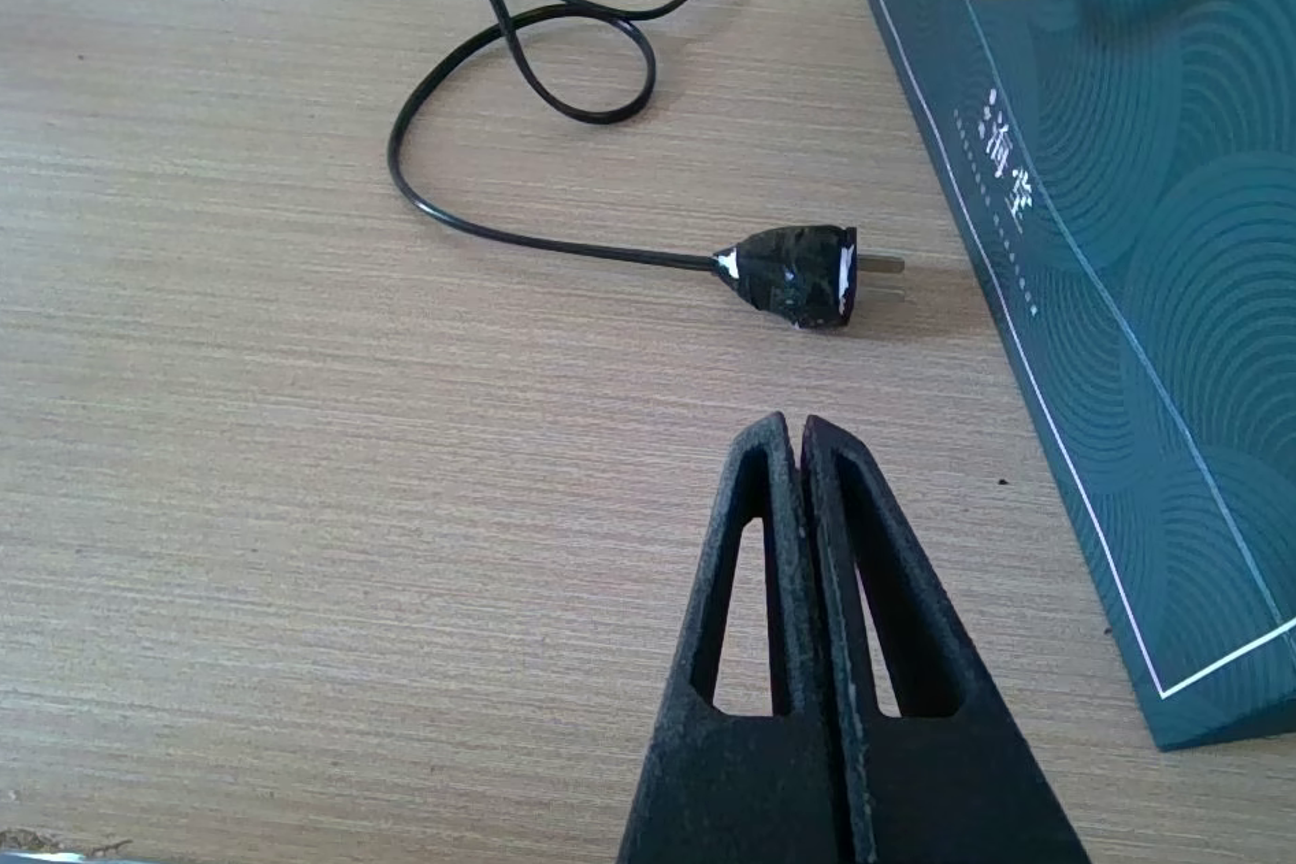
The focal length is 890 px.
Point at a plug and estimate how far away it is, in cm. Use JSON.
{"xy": [794, 264], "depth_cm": 25.7}
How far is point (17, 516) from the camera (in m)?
0.241
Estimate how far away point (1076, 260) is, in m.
0.222
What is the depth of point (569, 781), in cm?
21.2
